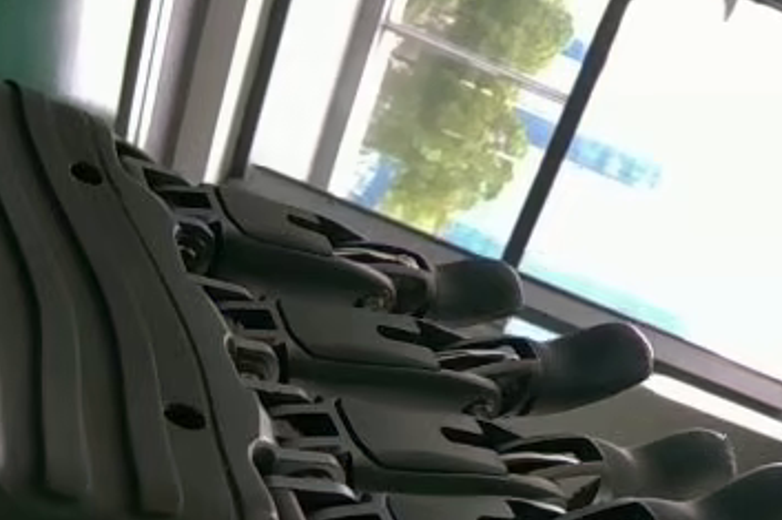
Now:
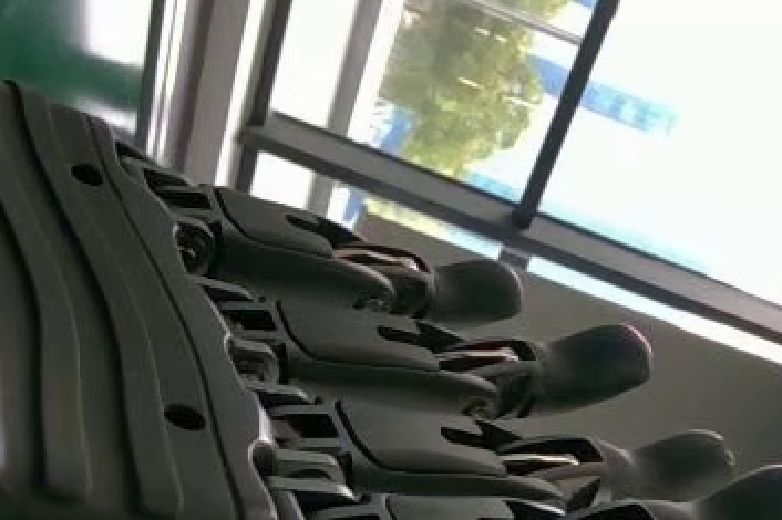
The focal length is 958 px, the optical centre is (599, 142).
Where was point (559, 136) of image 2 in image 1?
[543, 188]
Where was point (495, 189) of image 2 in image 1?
[476, 242]
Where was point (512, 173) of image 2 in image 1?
[495, 224]
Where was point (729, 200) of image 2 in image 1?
[712, 261]
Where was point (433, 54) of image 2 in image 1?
[419, 102]
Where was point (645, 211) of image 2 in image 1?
[627, 270]
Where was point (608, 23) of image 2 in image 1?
[595, 77]
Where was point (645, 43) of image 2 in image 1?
[634, 96]
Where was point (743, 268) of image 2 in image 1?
[724, 331]
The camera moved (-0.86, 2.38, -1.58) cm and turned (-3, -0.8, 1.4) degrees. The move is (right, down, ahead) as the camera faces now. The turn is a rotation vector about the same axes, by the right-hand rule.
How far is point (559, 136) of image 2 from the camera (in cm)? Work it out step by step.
Match in image 1: (543, 188)
Lens distortion: small
With the camera's turn undone = (543, 188) rotated by (3, 0.8, -1.4) degrees = (557, 139)
Disparity in y = 139 − 136 = 3 px, too small to triangulate
Depth ≈ 314.9 cm
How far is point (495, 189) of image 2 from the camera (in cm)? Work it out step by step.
Match in image 1: (476, 242)
Lens distortion: small
With the camera's turn undone = (476, 242) rotated by (3, 0.8, -1.4) degrees = (492, 194)
Disparity in y = 194 − 189 = 5 px, too small to triangulate
Depth ≈ 333.0 cm
